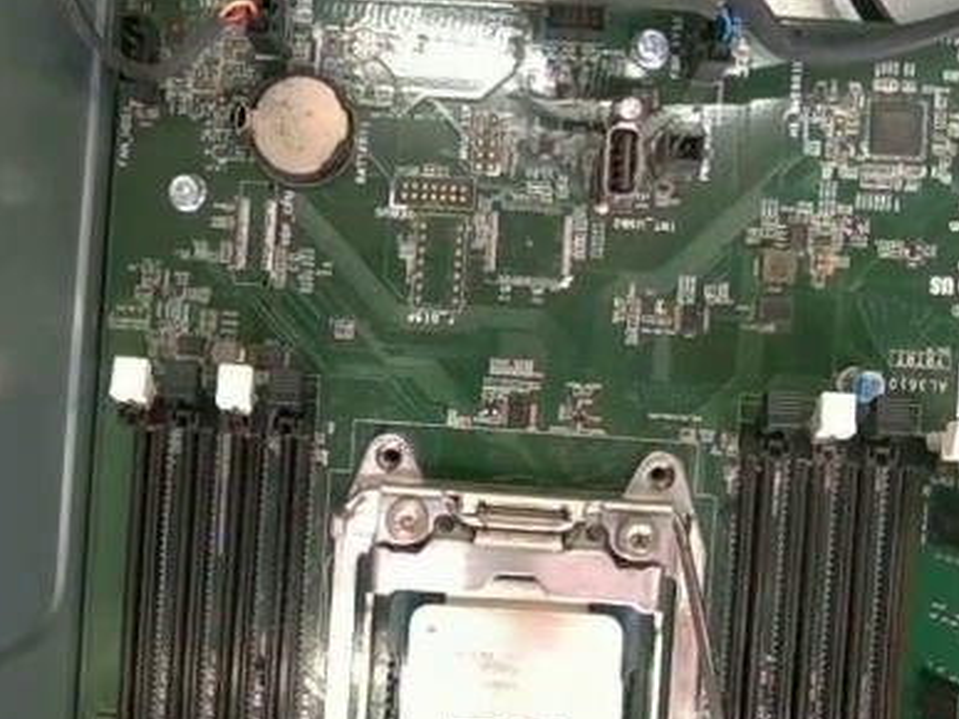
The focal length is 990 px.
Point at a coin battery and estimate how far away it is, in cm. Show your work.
Location: (303, 130)
Edges: (299, 75), (299, 187)
Apparent size = 187 - 75 = 112 px
Physical size ≈ 2.3 cm
Distance = focal length * physical size / apparent size = 990 * 2.3 / 112 = 20.3 cm
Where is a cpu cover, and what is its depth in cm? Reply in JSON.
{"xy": [504, 516], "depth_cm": 19.7}
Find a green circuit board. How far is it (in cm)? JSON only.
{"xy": [700, 301], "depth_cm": 20.3}
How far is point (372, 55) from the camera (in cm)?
20.5
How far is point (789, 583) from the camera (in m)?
0.198
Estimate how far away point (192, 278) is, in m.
0.206
